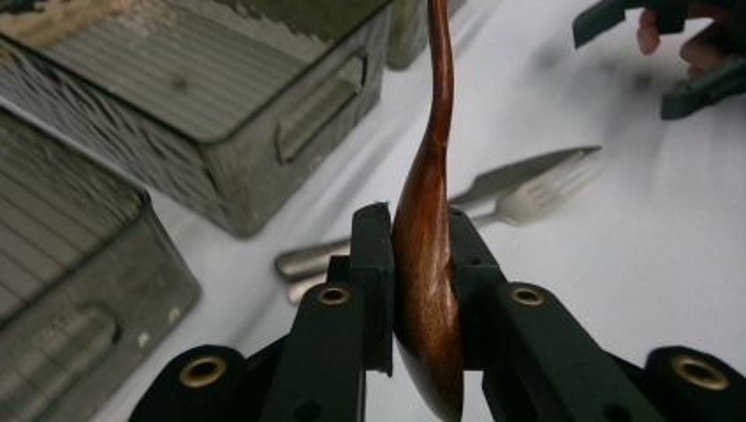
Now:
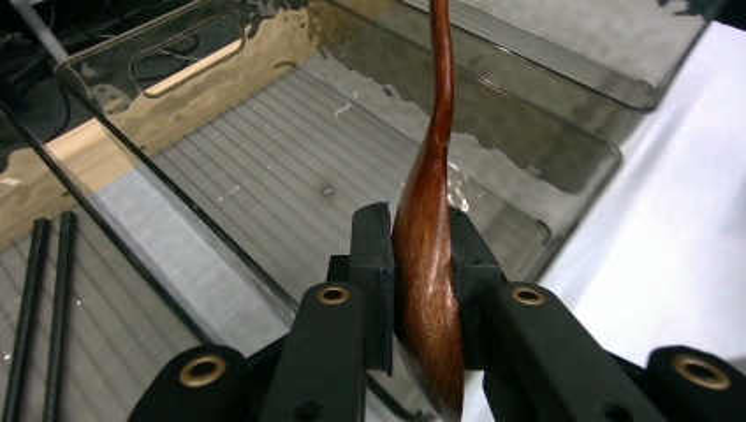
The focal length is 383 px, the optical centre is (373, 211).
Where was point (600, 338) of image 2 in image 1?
hidden
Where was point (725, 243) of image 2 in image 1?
[513, 97]
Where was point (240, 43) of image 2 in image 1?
out of view
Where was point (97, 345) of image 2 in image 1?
out of view
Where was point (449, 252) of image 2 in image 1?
on the gripper
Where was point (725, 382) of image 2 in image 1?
on the gripper
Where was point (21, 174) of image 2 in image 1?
out of view
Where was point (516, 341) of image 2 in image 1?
on the gripper
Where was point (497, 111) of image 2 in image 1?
out of view
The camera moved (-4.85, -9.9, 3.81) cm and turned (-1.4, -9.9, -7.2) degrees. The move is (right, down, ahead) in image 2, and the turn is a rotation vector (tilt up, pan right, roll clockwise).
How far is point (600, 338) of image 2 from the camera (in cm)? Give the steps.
Same point in image 1: hidden, so can't triangulate
Depth by eye: about 20.4 cm
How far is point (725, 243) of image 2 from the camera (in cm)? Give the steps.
Same point in image 1: (513, 97)
Lens distortion: small
Corrected for the turn = (513, 97) rotated by (1.4, 9.9, 7.2) degrees = (611, 101)
Parallax in y = 101 - 243 = -142 px
Pixels from centre = 101 - 211 = -110 px
Depth = (focal length * move down - pixels from centre * move ahead) / parallax = (383 * (-9.9) - (-110) * 3.81) / (-142) = (-3791.7 - (-419.1)) / (-142) = -3372.6 / (-142) = 23.8 cm
